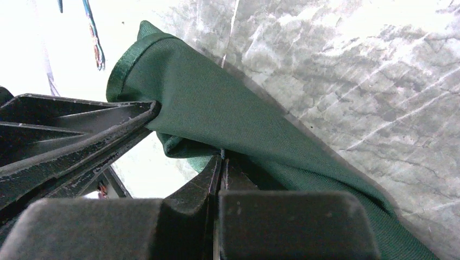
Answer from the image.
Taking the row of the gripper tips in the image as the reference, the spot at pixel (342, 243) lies below it.
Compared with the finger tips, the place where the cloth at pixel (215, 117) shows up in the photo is higher.
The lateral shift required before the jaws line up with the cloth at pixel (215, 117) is 0.4 cm to the left.
